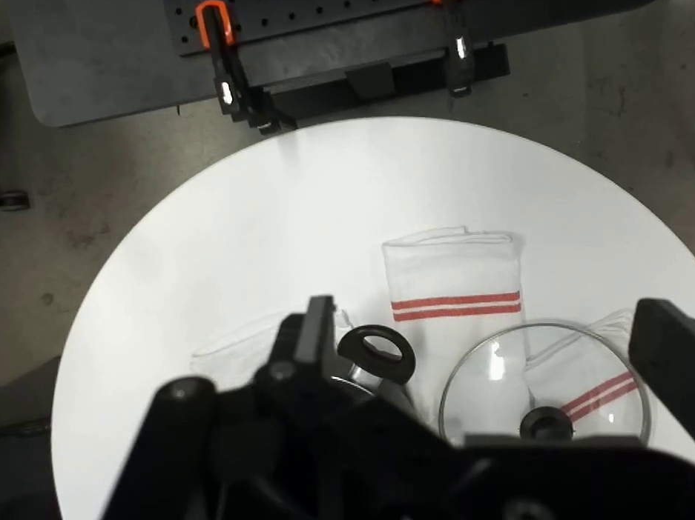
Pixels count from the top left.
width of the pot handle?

5.1 cm

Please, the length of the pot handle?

8.1 cm

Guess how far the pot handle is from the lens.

57.0 cm

